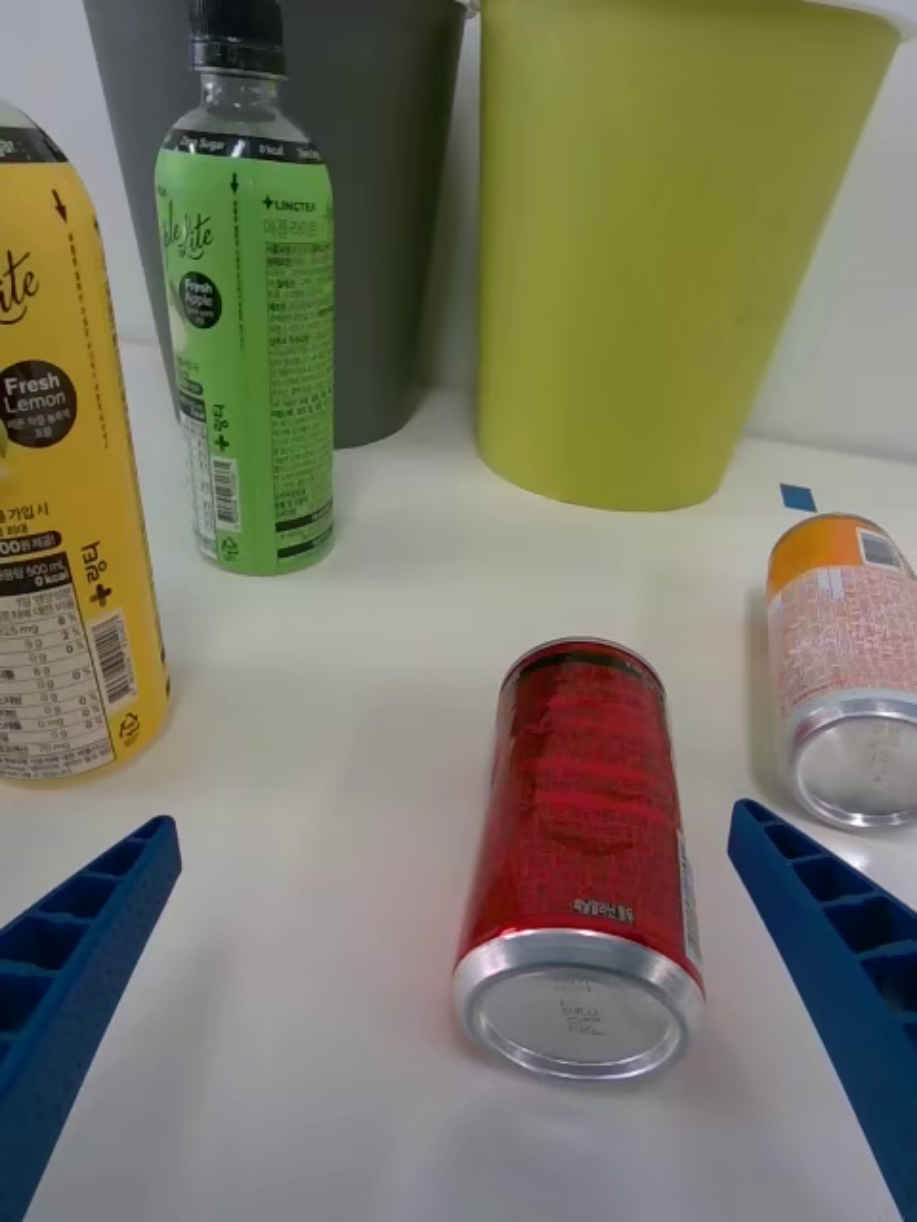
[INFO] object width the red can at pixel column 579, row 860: 0.047m.
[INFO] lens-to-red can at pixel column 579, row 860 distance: 0.156m.
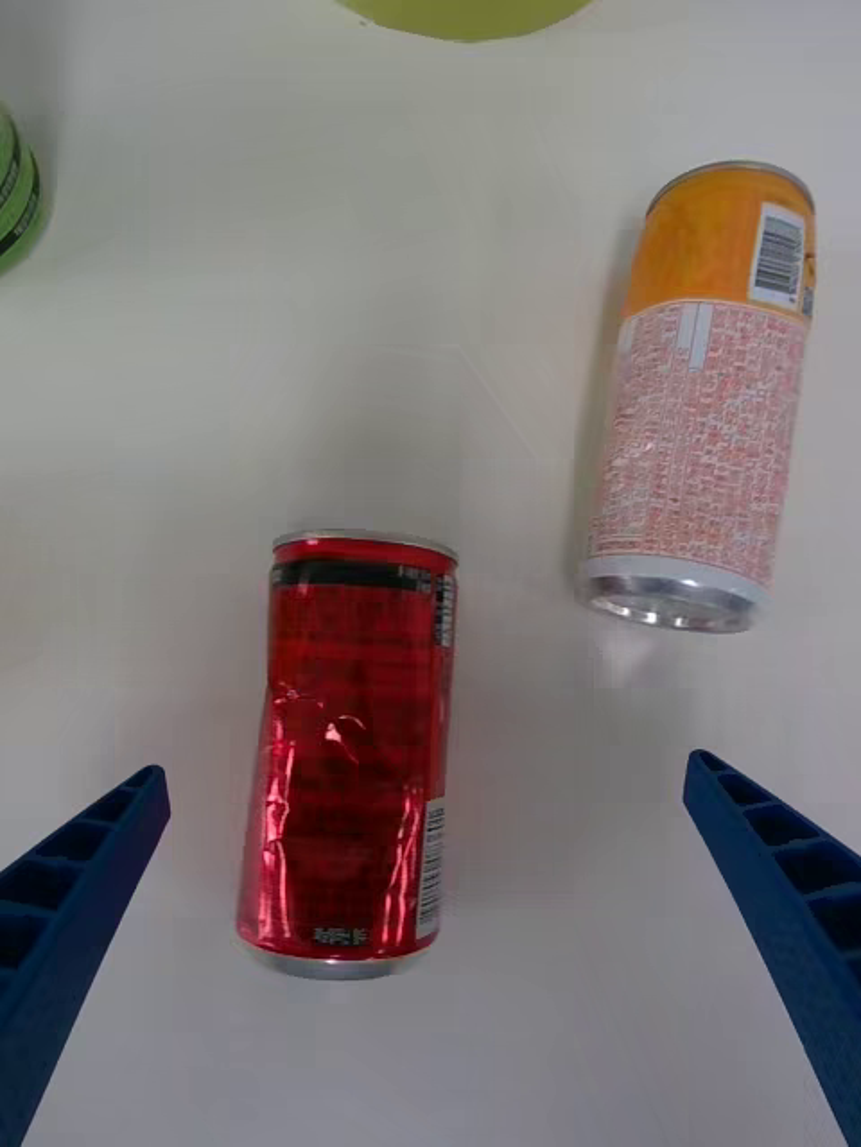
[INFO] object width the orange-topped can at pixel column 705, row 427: 0.053m.
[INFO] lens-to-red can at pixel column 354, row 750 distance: 0.165m.
